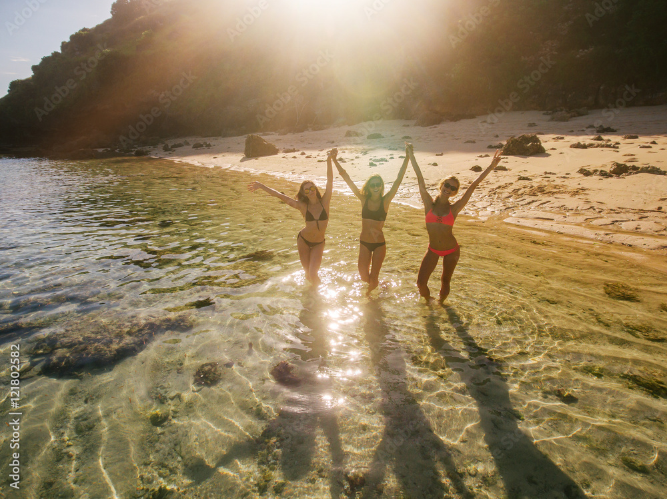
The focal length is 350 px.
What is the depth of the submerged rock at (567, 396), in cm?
349.5
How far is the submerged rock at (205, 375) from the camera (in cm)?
395.3
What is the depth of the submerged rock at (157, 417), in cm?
340.4
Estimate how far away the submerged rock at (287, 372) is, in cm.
394.9
